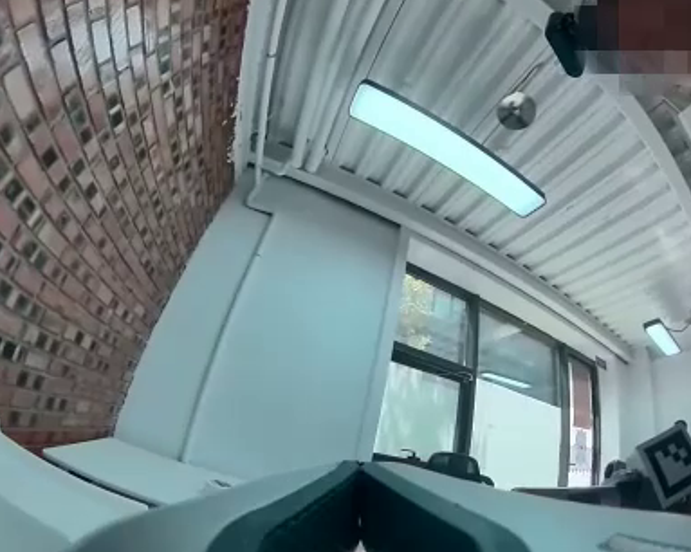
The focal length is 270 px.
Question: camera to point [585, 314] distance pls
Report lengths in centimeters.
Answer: 260.3cm

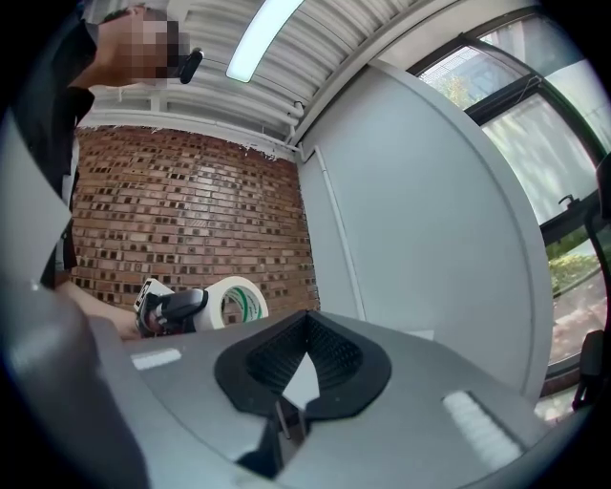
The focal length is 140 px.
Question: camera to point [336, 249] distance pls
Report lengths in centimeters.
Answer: 103.7cm

